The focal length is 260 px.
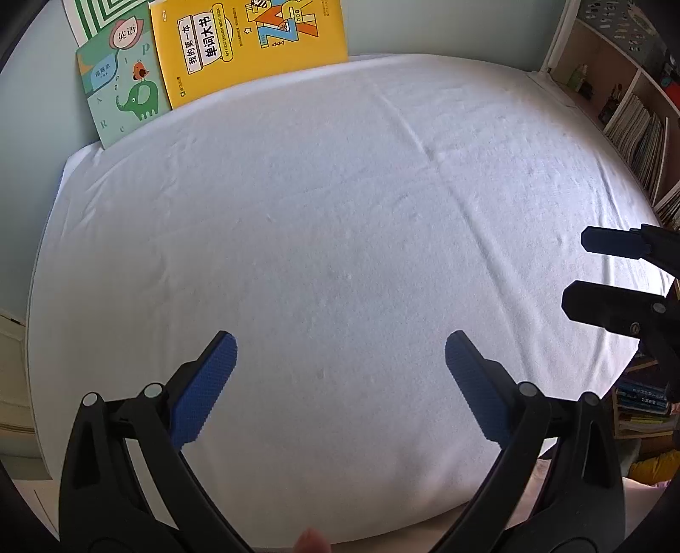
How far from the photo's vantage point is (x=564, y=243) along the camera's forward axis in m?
0.244

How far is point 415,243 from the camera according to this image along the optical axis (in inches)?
9.44

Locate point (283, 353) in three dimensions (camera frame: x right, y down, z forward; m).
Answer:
(-0.048, 0.069, 0.204)

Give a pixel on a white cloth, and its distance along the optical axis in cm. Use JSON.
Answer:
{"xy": [340, 255], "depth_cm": 23.5}

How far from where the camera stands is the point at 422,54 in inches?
16.10

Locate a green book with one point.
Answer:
(121,94)

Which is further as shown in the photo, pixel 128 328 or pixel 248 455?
pixel 128 328

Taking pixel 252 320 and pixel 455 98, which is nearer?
pixel 252 320

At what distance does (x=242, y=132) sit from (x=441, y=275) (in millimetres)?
301

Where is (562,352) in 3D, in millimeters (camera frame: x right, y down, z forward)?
(232, 88, 196)

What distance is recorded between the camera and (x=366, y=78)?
35.2cm

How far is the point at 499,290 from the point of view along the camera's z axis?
0.223 m

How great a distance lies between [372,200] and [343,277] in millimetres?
86

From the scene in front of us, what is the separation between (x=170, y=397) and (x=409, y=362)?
0.179 metres

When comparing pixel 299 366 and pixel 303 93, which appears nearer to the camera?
pixel 299 366

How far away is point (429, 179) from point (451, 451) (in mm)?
272

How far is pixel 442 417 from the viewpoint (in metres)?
0.183

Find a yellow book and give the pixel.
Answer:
[251, 47]

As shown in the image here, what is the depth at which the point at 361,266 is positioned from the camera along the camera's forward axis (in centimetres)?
23.1

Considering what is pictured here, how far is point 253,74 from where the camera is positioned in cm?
33.9
